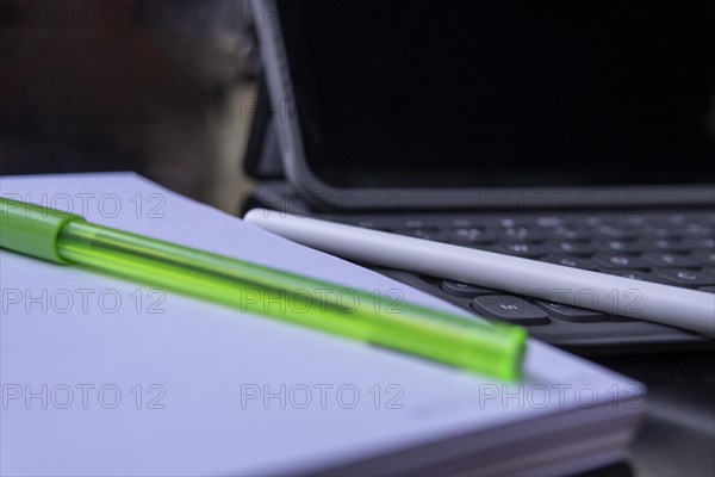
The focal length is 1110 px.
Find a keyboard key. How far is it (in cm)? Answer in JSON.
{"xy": [510, 309], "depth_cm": 23.3}
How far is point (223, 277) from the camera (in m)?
0.210
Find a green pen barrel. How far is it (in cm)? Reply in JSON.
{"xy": [297, 299], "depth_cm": 20.2}
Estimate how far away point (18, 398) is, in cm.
18.1
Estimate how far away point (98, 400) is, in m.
0.178
